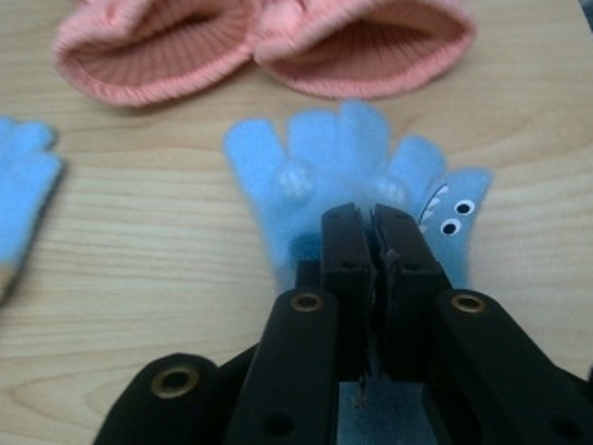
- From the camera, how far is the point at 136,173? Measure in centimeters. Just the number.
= 19.7
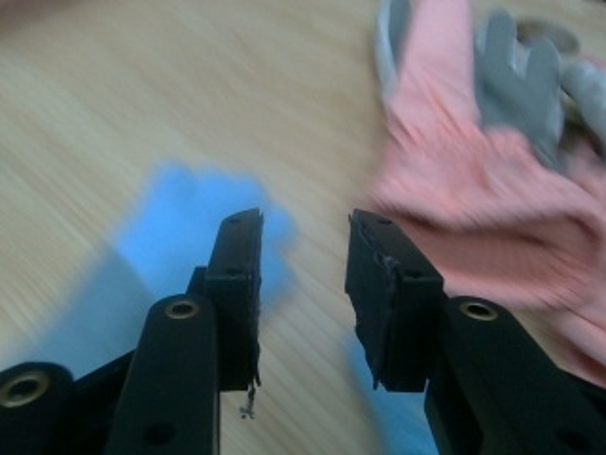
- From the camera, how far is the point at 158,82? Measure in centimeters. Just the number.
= 25.6
